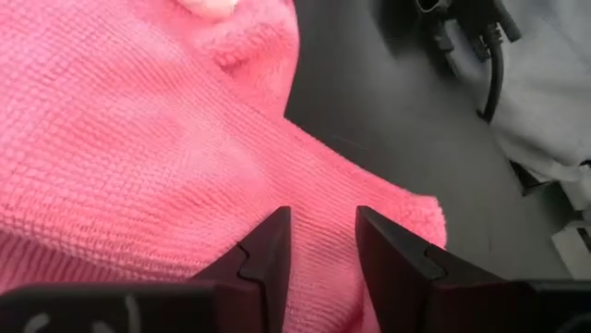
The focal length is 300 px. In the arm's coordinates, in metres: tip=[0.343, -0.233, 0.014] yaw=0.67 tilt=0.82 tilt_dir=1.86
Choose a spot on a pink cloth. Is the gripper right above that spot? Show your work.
Pink cloth: at (154, 155)
Going straight down, the gripper lands at: (319, 224)
Offset right in the image ≈ -0.060 m
Offset up in the image ≈ 0.014 m
Image right, in the arm's axes = (cos(yaw), sin(yaw)) = (cos(0.67), sin(0.67)) = (0.784, 0.621)
Image up, in the arm's axes = (-sin(yaw), cos(yaw)) = (-0.621, 0.784)
Move = offset right · image right + offset up · image up = -0.060 · (0.784, 0.621) + 0.014 · (-0.621, 0.784) = (-0.056, -0.026) m
Target = tip + move = (0.343, -0.233) + (-0.056, -0.026) = (0.287, -0.259) m
Length of the move = √((-0.056)² + (-0.026)²) = 0.062 m
Lined up (within 0.02 m)? 0.062 ≥ 0.02, so no
